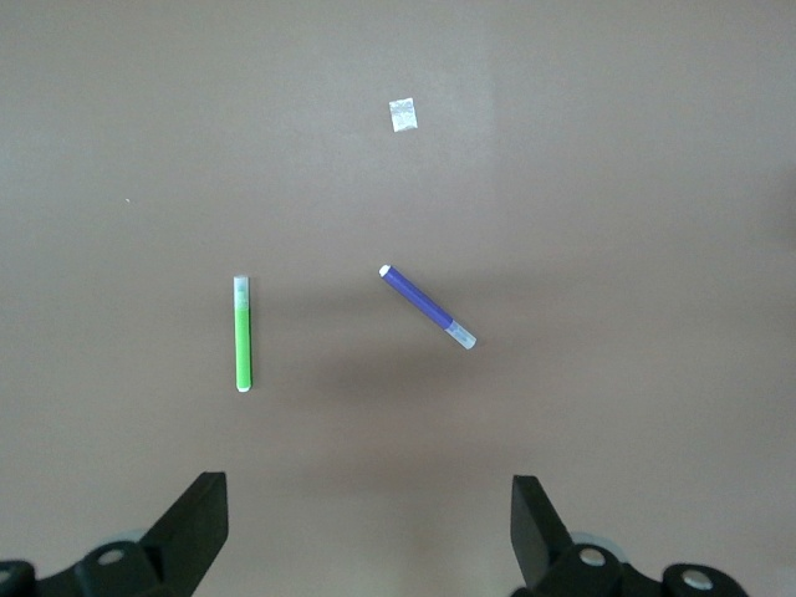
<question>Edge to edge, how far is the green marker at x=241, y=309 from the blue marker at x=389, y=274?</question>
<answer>14 cm</answer>
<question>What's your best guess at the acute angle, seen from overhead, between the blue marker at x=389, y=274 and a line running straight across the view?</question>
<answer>41 degrees</answer>
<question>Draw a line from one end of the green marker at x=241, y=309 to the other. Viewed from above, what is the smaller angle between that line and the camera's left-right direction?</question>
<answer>86 degrees</answer>
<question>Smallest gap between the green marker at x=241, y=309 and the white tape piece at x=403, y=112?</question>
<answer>22 cm</answer>
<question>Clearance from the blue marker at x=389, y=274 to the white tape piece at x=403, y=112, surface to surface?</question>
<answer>14 cm</answer>
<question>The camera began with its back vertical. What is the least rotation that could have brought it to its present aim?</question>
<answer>77 degrees</answer>
